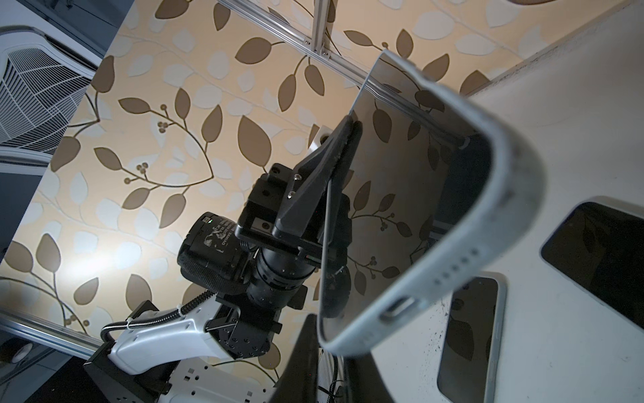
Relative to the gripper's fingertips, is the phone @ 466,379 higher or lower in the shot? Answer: In the shot, the phone @ 466,379 appears lower than the gripper's fingertips.
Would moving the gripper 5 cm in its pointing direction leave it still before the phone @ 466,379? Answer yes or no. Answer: Yes.
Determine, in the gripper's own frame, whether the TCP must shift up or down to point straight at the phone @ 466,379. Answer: It's down in the gripper's frame.
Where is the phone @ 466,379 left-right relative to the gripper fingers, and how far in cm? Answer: Estimate: 16 cm to the right.
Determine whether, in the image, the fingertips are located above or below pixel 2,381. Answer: In the image, the fingertips are above pixel 2,381.
